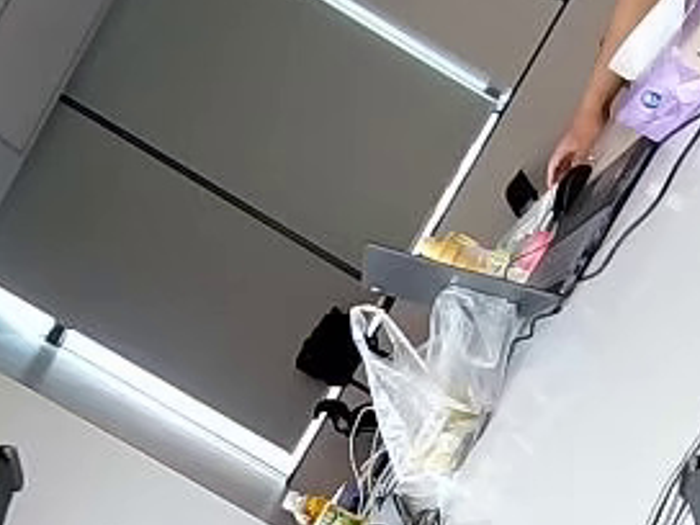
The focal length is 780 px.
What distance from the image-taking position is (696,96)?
32.68 inches

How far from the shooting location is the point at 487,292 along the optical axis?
0.99 m

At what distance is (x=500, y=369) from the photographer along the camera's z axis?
3.228 feet

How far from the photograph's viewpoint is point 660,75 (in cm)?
85.0
